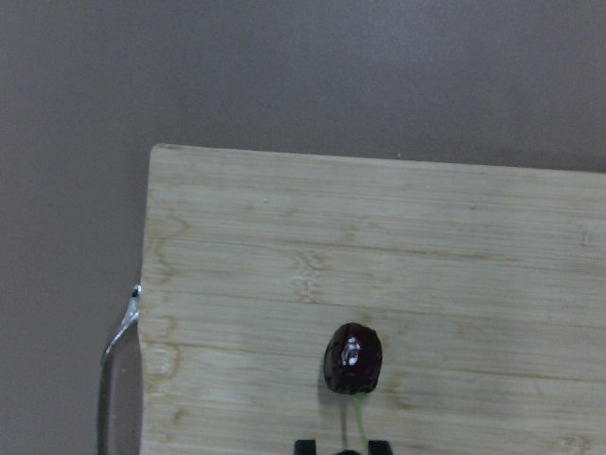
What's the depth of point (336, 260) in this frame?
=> 7.4 inches.
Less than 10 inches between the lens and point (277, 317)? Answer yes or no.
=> Yes.
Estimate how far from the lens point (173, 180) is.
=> 7.5 inches.
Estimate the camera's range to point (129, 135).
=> 8.2 inches.
